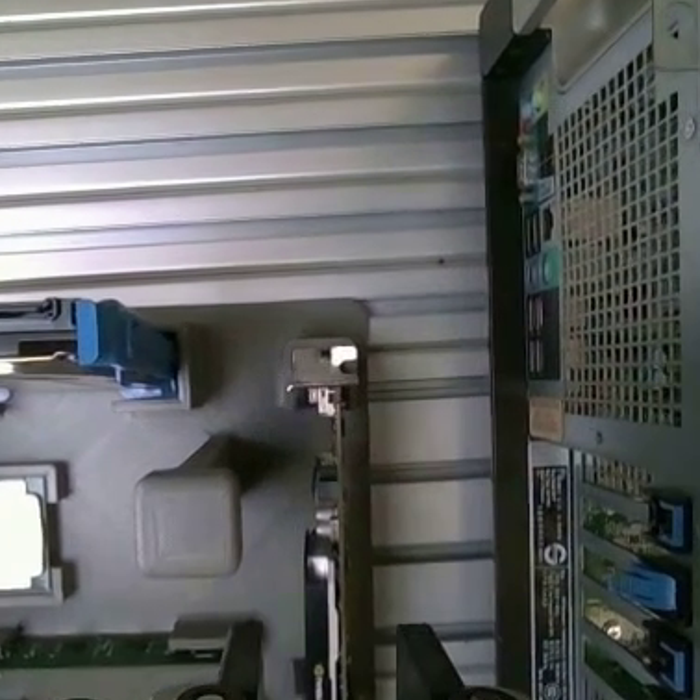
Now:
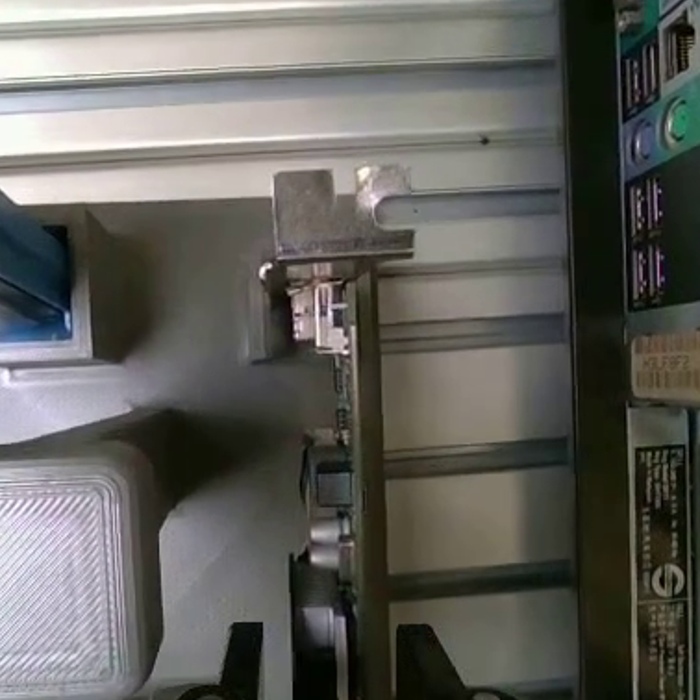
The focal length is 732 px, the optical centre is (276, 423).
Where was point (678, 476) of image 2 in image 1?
[562, 486]
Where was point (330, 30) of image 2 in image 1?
[339, 190]
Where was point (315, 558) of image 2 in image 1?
[319, 530]
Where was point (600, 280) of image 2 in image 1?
[511, 358]
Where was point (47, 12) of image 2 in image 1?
[156, 180]
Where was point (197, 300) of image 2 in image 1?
[250, 367]
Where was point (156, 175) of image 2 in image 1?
[225, 284]
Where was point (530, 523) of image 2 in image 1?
[468, 515]
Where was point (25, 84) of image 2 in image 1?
[142, 226]
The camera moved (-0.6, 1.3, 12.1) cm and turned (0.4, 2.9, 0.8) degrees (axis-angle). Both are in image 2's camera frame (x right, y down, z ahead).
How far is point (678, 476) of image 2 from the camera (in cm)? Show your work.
In image 1: (562, 486)
Lens distortion: small
Without the rotation = (562, 486) rotated by (-0.4, -2.9, -0.8) degrees = (521, 486)
Shift in x = 521 − 678 = -157 px
Pixels from centre = 521 − 276 = 245 px
Depth = (focal length × move right − pixels from centre × move ahead) ÷ shift = (732 × (-0.6) − 245 × 12.1) ÷ (-157) = (-439.2 − 2964.5) ÷ (-157) = -3403.7 ÷ (-157) = 21.7 cm
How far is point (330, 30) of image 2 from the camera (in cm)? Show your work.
In image 1: (339, 190)
Lens distortion: small
Without the rotation = (339, 190) rotated by (-0.4, -2.9, -0.8) degrees = (299, 196)
Shift in y = 196 − 30 = 166 px
Pixels from centre = 196 − 423 = -227 px
Depth = (focal length × move down − pixels from centre × move ahead) ÷ shift = (732 × 1.3 − (-227) × 12.1) ÷ 166 = (951.6 − (-2746.7)) ÷ 166 = 3698.3 ÷ 166 = 22.3 cm
